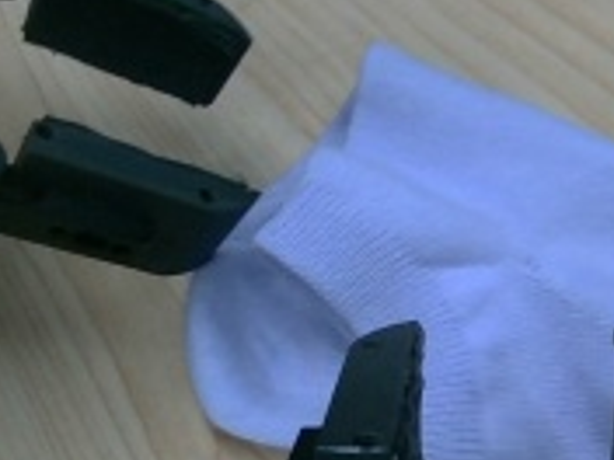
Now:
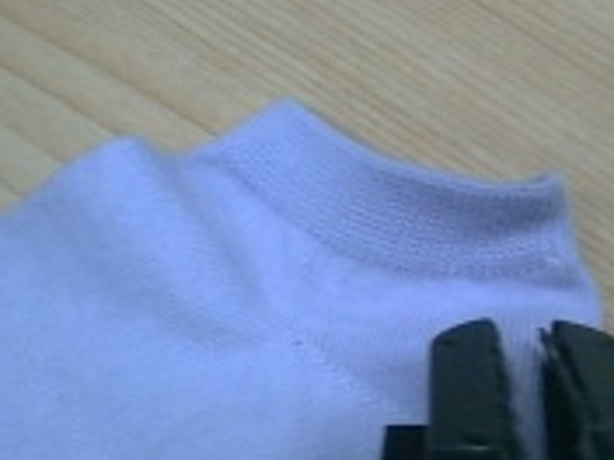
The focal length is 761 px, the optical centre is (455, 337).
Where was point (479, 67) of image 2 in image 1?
out of view
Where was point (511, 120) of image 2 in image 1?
out of view
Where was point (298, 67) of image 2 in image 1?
out of view
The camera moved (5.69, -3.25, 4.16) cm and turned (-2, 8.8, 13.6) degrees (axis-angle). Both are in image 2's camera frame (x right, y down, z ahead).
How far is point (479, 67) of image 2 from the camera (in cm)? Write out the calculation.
In image 1: out of view, so can't triangulate
Depth by eye ≈ 14.7 cm
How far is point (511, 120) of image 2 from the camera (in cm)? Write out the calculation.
In image 1: out of view, so can't triangulate
Depth by eye ≈ 14.1 cm
